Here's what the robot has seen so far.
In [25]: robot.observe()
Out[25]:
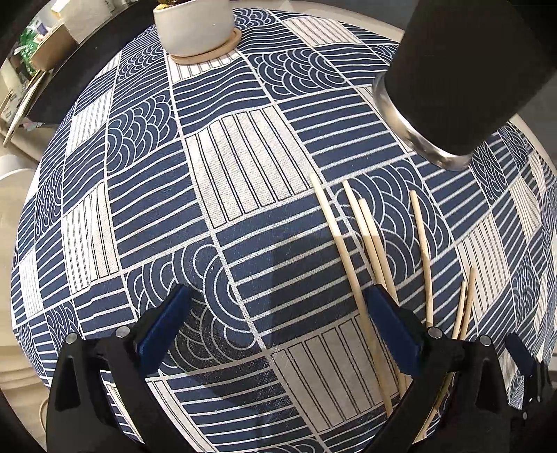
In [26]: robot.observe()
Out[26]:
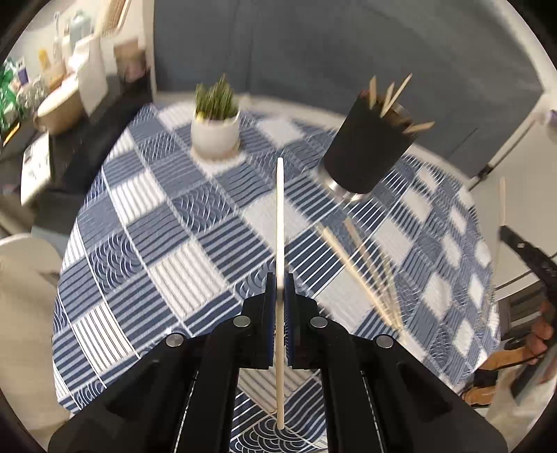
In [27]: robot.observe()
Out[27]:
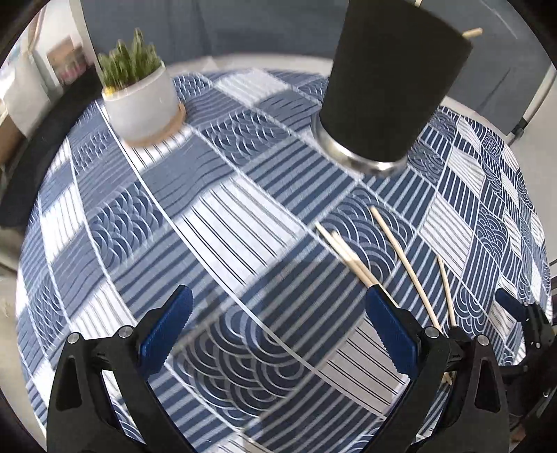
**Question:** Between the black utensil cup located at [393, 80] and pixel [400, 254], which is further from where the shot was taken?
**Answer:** Pixel [400, 254]

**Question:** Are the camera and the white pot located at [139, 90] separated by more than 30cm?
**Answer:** No

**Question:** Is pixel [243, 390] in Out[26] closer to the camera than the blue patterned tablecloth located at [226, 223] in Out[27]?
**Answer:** No

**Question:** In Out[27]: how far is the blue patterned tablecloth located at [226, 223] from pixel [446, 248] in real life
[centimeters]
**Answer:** About 20.3cm

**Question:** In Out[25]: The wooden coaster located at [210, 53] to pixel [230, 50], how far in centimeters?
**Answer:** About 2.2cm

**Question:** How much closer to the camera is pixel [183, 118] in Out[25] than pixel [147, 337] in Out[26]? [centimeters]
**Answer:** 4.7cm

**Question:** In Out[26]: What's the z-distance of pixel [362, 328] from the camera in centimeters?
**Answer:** About 25.2cm

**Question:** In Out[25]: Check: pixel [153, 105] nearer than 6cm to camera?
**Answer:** No

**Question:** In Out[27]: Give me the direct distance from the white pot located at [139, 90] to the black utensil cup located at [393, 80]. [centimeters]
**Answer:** About 19.8cm

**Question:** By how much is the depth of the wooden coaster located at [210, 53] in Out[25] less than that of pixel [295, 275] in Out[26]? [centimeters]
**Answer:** 11.7cm

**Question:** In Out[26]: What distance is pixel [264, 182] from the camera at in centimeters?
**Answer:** About 32.7cm

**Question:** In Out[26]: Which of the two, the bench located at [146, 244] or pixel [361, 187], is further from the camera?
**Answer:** Pixel [361, 187]

